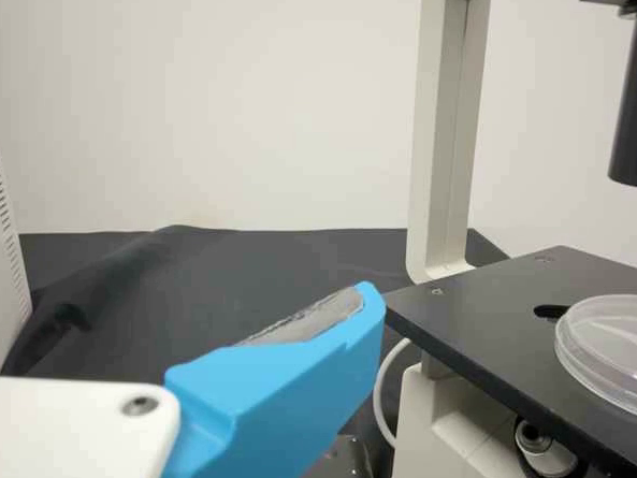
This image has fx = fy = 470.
Between the point at (575,112) and the point at (408,467), the one closer to the camera is the point at (408,467).
From the viewpoint of this photo, the point at (593,385) is 20 cm away.
The estimated depth of the point at (143,178) from the camera is 96 cm.
